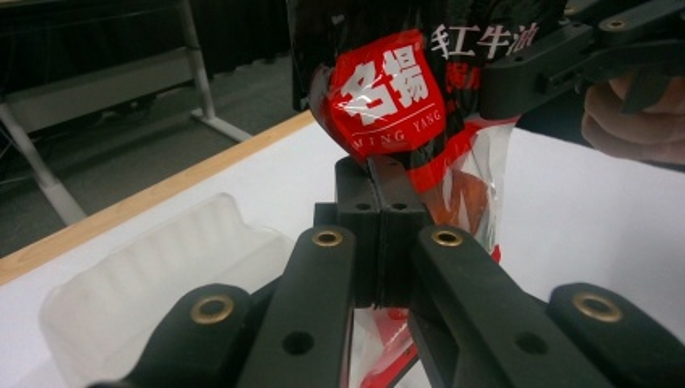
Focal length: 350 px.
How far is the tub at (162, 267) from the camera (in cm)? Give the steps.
Actual size ≈ 14.7 cm
Edges: (53, 355), (258, 227)
Size in pixels = √((258 − 53)² + (355 − 227)²) = 242 px
Distance from the camera = focal length × actual size ÷ size in pixels = 350 × 14.7 ÷ 242 = 21.3 cm
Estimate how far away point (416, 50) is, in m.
0.110
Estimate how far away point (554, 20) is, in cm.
12.6
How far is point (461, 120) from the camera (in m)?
0.130
